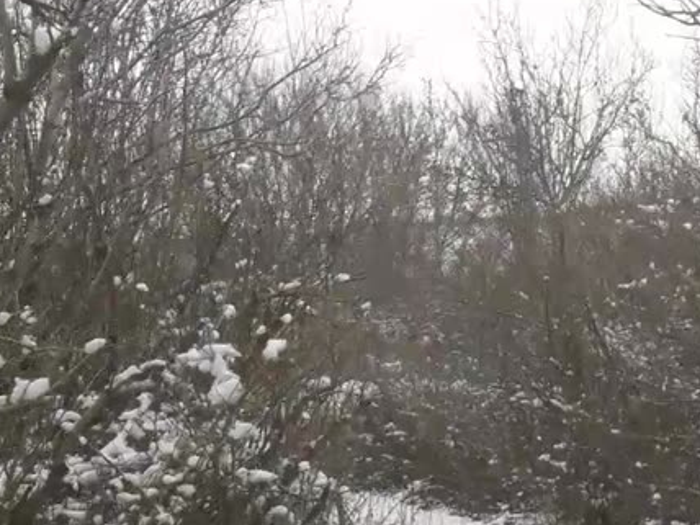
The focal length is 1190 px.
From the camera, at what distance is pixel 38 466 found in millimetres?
5070

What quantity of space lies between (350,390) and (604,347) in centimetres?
483

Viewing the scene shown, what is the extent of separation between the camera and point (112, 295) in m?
6.06

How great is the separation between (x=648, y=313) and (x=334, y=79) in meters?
4.36

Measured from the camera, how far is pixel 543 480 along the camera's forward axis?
14806 millimetres

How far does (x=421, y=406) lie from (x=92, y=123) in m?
12.1

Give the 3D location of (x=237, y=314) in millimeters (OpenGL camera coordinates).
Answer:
(-697, -343, -7671)

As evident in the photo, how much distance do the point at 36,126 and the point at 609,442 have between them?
315 inches

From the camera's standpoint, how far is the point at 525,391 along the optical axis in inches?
601

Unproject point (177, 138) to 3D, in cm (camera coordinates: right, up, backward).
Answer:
(-96, 68, -696)

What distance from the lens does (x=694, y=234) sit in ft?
35.7

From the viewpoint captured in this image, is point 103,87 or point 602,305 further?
point 602,305

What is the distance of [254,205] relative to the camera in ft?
31.3

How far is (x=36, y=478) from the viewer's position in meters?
5.01

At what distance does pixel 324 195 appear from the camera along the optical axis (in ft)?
33.7

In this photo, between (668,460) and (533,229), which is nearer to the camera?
(668,460)

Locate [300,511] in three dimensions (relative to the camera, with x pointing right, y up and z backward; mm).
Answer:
(-326, -1659, -7885)

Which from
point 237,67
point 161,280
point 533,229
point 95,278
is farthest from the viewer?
point 533,229

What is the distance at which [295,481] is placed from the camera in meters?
8.00

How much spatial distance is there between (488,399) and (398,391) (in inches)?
102

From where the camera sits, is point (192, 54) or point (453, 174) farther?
point (453, 174)

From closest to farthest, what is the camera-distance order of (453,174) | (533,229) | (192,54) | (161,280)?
(161,280) → (192,54) → (533,229) → (453,174)

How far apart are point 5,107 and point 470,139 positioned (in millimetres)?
16266
